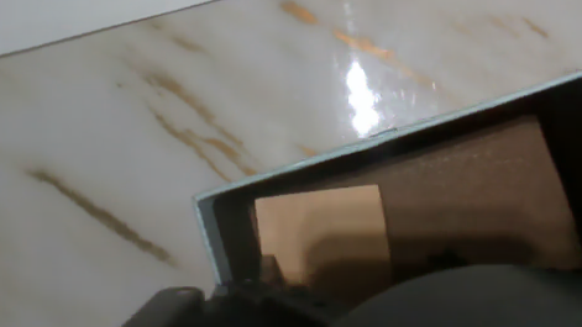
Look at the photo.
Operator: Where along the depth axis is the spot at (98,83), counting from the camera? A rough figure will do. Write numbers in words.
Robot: eleven inches
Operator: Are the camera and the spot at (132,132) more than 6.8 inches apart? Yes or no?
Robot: yes
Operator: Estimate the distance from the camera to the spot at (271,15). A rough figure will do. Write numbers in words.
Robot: eleven inches
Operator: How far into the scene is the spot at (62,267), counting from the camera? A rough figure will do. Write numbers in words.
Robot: eleven inches
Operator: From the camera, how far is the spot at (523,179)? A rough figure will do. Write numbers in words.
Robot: ten inches
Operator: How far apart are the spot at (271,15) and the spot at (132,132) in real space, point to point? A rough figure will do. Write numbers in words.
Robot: four inches
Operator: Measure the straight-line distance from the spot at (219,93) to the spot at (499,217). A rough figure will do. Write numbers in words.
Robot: six inches
